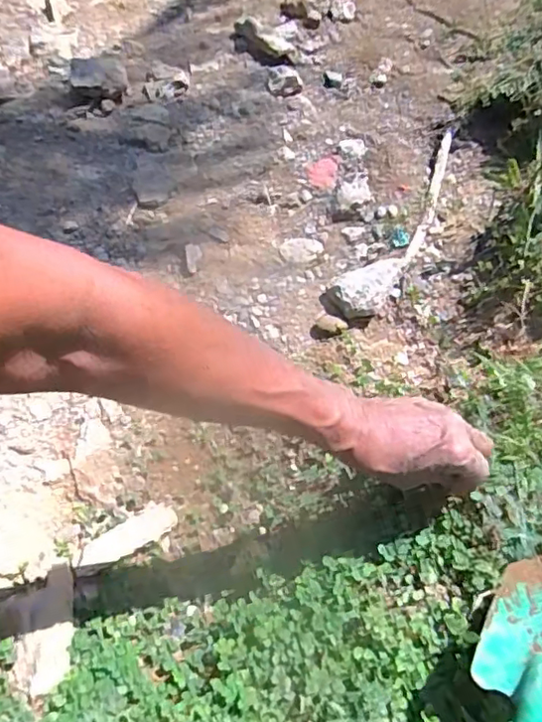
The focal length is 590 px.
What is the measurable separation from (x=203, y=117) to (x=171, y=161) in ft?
0.376

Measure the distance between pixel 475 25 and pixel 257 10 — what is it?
0.408m

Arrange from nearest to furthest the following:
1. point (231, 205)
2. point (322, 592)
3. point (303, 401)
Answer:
point (303, 401)
point (322, 592)
point (231, 205)

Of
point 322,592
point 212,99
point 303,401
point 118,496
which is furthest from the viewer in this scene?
point 212,99

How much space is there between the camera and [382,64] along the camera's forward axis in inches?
40.13

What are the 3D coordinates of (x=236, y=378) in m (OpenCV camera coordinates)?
(-0.017, 0.009, 0.300)

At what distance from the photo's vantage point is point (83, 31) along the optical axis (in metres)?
1.080

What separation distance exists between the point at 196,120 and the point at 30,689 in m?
0.812

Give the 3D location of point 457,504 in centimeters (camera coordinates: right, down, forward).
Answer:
(14.6, 11.2, 44.9)

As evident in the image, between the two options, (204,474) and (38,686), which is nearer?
(38,686)

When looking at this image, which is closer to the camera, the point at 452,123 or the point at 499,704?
the point at 499,704

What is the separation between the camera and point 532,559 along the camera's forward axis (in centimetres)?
43.1

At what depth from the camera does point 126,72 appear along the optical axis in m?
0.983

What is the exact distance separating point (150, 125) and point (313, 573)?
30.16 inches

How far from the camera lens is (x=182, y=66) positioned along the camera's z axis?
3.397 ft

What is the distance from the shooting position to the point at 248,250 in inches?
31.77

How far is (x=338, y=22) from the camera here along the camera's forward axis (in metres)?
1.088

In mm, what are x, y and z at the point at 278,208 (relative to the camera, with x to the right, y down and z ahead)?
(12, -221, 855)

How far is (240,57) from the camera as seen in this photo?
103.8 cm

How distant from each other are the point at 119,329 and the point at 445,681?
0.332 m

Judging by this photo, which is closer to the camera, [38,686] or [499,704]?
[499,704]

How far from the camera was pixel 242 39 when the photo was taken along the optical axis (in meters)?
1.052

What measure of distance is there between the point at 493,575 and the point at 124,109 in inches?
35.46
